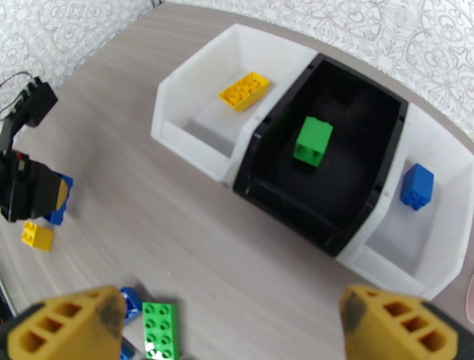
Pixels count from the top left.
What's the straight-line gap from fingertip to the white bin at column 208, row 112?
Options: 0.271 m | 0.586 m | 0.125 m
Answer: 0.271 m
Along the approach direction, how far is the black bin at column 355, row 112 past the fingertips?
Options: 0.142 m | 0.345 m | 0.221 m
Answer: 0.221 m
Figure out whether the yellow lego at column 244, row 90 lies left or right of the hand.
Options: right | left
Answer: right
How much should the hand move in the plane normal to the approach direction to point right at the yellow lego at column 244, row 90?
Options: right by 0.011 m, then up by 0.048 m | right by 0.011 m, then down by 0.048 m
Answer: right by 0.011 m, then up by 0.048 m
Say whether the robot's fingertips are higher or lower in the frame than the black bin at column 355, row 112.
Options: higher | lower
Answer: lower
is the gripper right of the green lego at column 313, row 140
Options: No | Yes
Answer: No
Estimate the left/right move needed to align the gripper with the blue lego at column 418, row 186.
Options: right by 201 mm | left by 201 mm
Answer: right by 201 mm
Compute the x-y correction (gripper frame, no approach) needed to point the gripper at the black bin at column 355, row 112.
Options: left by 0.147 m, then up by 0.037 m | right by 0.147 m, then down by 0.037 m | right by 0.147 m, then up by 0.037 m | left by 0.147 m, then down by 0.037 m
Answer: right by 0.147 m, then up by 0.037 m
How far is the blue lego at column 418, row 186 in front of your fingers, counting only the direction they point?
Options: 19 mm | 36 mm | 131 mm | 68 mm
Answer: 131 mm
